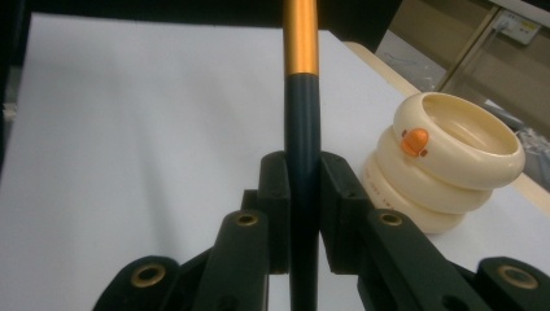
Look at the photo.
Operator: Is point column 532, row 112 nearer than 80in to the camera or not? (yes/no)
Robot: yes
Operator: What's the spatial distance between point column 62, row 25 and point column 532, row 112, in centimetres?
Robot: about 168.2cm
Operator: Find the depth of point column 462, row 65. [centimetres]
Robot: about 143.0cm
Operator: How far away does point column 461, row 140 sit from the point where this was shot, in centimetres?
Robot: about 26.2cm
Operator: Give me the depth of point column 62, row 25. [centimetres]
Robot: about 37.8cm
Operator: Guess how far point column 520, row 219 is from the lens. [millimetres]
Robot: about 307mm
